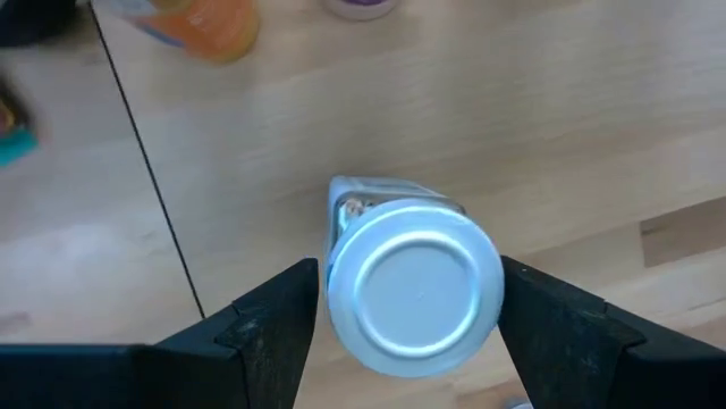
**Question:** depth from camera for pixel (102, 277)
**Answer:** roughly 22.9 cm

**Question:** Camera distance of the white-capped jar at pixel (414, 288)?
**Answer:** roughly 8.8 cm

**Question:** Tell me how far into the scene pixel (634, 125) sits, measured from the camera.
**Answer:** roughly 20.3 cm

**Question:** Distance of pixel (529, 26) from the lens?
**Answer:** roughly 18.7 cm

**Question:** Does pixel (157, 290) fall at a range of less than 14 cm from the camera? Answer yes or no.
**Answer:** no

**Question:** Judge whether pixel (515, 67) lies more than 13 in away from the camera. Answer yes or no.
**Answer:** no

